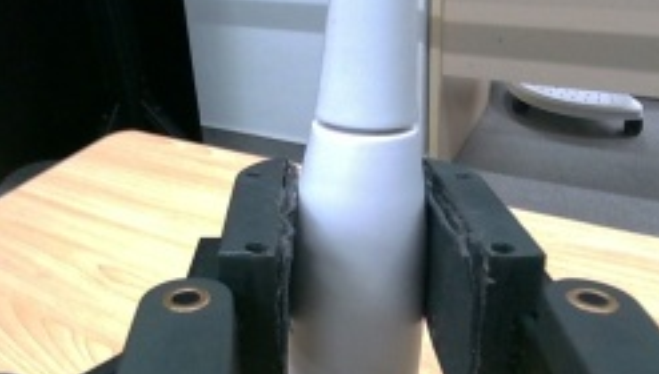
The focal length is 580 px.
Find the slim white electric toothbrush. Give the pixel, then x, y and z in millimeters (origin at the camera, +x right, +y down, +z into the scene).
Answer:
(364, 118), at (5, -10, 87)

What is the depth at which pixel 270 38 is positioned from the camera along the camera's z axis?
1495 millimetres

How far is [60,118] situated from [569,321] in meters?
1.383

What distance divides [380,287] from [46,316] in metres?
0.340

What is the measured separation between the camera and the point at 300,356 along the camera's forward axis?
3.93 inches

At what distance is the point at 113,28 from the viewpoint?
4.179 ft

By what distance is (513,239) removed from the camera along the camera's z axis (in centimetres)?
7.9

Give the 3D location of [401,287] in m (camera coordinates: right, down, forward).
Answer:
(0.011, 0.016, 0.094)

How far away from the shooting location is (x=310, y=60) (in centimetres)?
148.4

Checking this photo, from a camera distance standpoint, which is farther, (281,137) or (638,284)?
(281,137)

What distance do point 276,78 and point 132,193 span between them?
1.099 metres

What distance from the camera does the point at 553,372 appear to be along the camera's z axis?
68 millimetres

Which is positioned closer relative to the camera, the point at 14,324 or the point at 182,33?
the point at 14,324

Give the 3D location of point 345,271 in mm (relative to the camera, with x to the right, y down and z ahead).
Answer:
(2, 13, 91)

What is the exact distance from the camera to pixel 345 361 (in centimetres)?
9.6

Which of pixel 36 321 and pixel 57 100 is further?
pixel 57 100

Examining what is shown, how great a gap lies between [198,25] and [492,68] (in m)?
0.779

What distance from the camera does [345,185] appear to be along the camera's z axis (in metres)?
0.088
